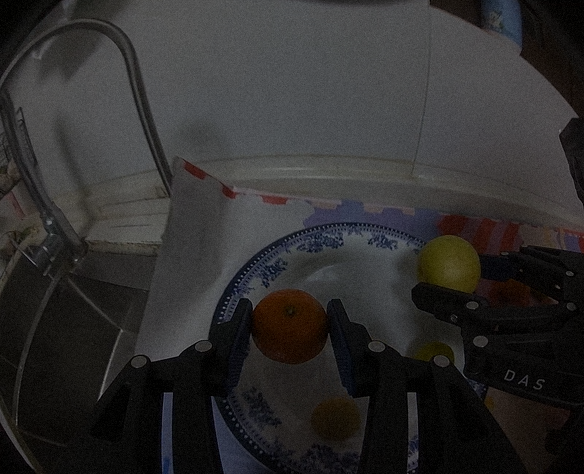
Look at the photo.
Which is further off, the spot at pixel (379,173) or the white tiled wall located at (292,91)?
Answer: spot at pixel (379,173)
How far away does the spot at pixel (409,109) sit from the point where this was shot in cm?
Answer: 16.5
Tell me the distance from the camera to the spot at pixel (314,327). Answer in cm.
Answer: 10.0
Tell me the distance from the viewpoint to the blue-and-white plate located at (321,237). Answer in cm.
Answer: 20.5
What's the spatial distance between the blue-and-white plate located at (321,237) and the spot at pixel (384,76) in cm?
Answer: 16.8
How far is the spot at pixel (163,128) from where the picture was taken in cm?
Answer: 20.0
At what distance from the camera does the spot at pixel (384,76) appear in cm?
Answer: 14.6
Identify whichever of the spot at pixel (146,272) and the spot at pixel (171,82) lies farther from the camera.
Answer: spot at pixel (146,272)
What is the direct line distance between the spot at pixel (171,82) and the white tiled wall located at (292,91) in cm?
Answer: 12.7
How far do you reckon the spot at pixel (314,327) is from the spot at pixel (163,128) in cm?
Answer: 25.3
